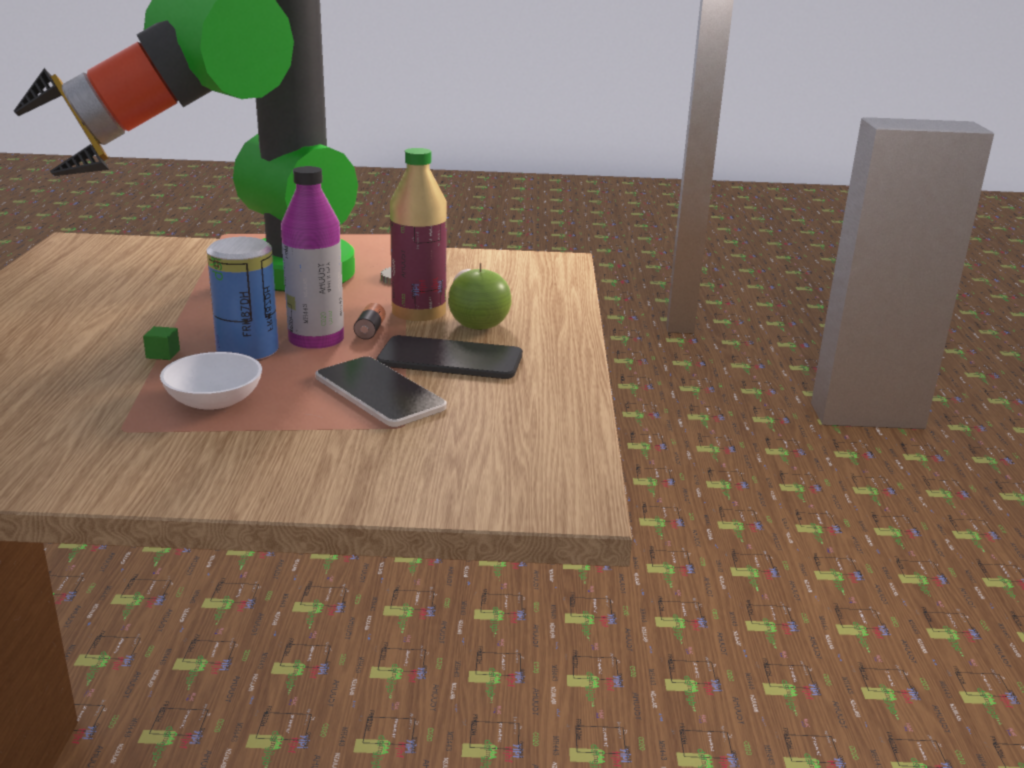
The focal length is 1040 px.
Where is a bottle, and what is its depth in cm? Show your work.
Position in the image: (312, 265)
Endpoints: (307, 166), (316, 348)
Apparent span = √((316 - 307)² + (348 - 166)²) = 182 px
True span ≈ 19.8 cm
Distance from the camera = focal length × true span / apparent span = 1040 × 19.8 / 182 = 113.1 cm
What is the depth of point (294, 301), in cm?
113.0
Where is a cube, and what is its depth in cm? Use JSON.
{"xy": [161, 343], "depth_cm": 110.1}
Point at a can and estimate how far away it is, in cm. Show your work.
Position in the image: (243, 296)
Endpoints: (238, 237), (246, 355)
Apparent span = √((246 - 238)² + (355 - 237)²) = 118 px
True span ≈ 12.4 cm
Distance from the camera = focal length × true span / apparent span = 1040 × 12.4 / 118 = 109.3 cm
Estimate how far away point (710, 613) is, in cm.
225.8
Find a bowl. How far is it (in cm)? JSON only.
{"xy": [211, 379], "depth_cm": 105.3}
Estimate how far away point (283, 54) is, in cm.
108.6
